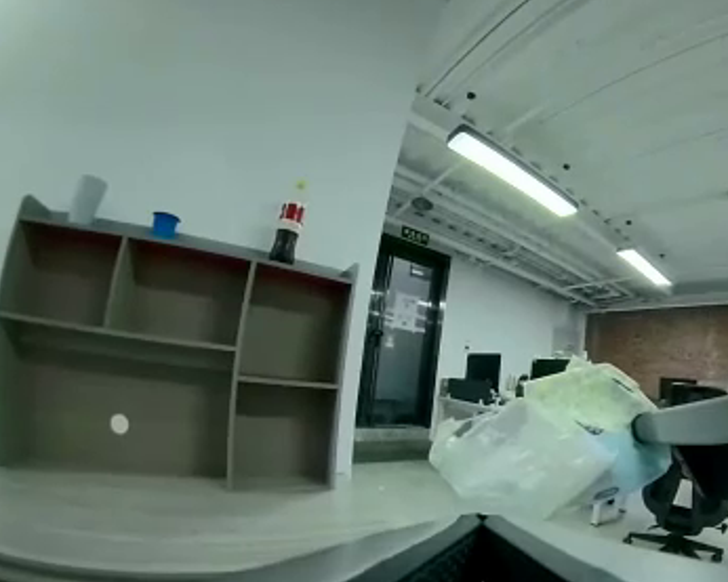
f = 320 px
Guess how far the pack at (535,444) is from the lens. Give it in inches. That's 6.2 in.
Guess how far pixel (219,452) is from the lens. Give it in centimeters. It's about 81.3 cm away.
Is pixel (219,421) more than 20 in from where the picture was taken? yes
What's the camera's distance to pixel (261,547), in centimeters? About 46.6 cm from the camera.
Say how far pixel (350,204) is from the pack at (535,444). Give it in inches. Straight line: 38.8 in.
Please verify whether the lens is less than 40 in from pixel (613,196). no
